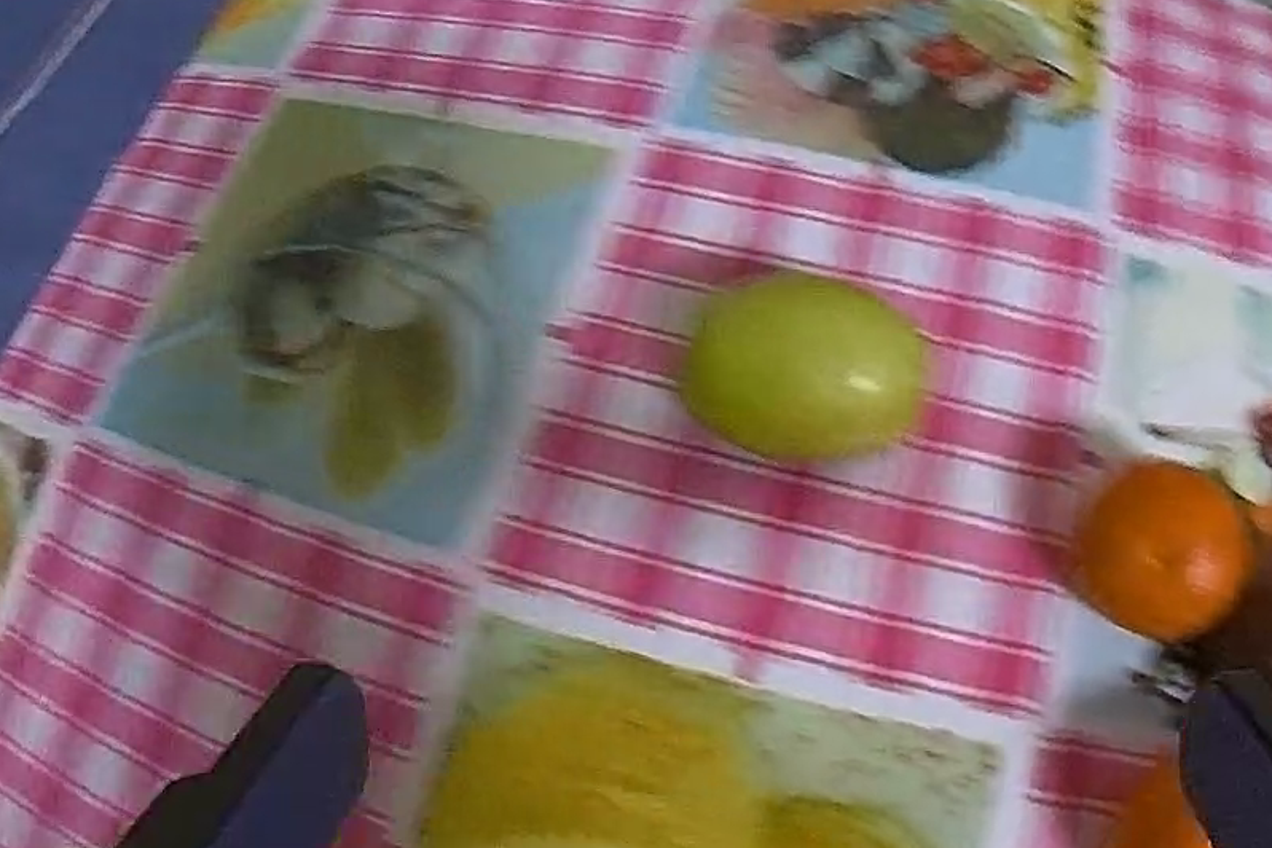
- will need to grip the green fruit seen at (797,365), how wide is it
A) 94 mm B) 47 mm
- B) 47 mm
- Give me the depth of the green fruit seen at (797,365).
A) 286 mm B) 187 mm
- B) 187 mm
